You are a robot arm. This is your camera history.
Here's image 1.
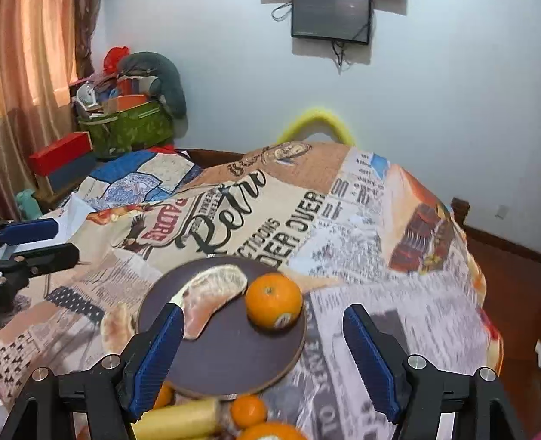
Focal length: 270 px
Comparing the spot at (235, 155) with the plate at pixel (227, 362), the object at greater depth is the spot at (235, 155).
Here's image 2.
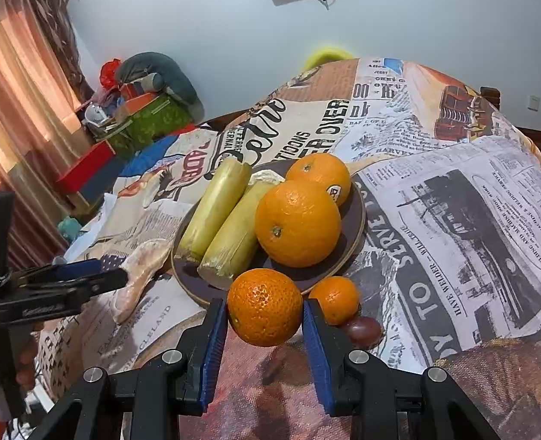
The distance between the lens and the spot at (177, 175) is 42.5 cm.
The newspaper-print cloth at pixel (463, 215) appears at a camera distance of 19.6 cm.
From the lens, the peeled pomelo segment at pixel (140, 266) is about 24.4 cm away.
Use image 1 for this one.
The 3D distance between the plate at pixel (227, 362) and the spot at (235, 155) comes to 83.6 cm.
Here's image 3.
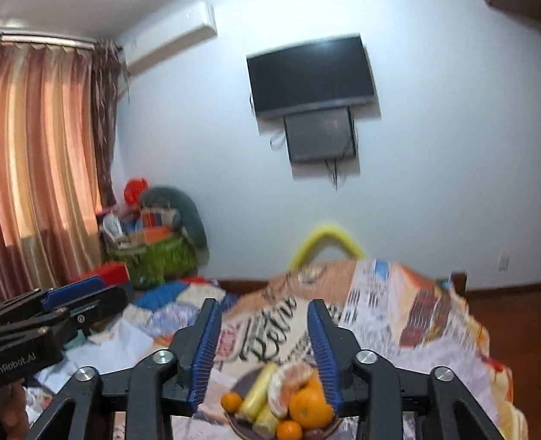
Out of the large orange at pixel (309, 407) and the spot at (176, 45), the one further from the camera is the spot at (176, 45).
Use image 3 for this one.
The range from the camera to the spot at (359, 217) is 155.2 cm.
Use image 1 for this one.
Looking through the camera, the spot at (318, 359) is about 25.2 cm away.
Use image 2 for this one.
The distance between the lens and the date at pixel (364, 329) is 14.3 cm.
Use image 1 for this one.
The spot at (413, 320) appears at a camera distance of 29.7 cm.
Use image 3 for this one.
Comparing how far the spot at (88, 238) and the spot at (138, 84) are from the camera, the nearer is the spot at (88, 238).
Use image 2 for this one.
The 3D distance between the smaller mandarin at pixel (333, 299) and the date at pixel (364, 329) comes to 2.7 cm.
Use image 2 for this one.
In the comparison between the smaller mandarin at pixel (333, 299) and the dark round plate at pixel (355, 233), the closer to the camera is the smaller mandarin.
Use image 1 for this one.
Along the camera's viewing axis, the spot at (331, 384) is 22.4 cm out.
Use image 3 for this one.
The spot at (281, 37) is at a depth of 143.8 cm.
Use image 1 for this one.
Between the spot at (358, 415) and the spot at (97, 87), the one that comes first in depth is the spot at (358, 415).
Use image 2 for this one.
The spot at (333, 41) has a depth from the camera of 113.9 cm.
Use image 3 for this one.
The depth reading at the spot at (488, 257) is 129.6 cm.
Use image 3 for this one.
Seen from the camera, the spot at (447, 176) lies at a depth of 131.2 cm.
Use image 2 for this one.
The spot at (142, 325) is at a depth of 21.0 cm.
